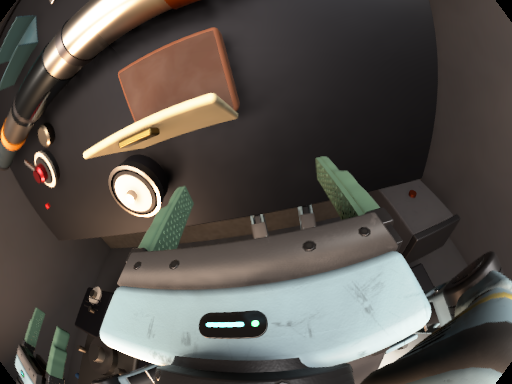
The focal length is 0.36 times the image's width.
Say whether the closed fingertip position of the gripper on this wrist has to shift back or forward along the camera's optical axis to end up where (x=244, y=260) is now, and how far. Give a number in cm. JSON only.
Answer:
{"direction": "back", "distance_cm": 9.3}

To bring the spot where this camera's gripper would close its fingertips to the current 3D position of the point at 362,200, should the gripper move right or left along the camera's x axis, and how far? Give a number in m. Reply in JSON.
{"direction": "right", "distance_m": 0.061}

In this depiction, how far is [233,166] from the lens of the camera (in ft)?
1.208

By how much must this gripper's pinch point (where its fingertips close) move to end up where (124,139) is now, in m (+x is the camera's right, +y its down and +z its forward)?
(-0.122, -0.042, -0.011)

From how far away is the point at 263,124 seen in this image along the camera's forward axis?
12.56 inches

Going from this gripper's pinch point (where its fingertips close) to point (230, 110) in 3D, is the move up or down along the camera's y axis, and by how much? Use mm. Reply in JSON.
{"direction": "up", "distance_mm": 82}

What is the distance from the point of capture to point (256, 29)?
21.6 centimetres

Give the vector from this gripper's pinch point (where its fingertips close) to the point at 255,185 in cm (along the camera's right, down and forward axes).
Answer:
(0.3, -0.5, 24.5)

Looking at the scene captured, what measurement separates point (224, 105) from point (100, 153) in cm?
15.5

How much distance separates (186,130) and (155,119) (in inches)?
4.22

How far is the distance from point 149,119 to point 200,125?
0.334 ft

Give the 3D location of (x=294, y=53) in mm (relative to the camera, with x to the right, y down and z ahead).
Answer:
(64, -229, 242)

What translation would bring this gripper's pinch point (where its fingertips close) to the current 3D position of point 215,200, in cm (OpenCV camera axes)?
(-8.9, 2.8, 26.6)

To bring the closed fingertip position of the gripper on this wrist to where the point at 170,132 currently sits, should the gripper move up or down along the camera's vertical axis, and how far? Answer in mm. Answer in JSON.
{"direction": "up", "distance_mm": 67}

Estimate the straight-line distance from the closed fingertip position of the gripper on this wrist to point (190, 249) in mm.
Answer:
92

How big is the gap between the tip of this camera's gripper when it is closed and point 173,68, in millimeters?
214

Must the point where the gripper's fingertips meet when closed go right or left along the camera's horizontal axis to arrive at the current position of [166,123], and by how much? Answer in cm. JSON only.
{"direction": "left", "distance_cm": 8.0}

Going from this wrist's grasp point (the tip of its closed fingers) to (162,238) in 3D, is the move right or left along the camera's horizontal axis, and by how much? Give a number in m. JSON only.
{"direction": "left", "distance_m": 0.054}

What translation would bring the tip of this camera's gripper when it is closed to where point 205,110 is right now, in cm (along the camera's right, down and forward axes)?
(-4.0, -6.4, -0.3)

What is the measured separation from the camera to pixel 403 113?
0.962 ft
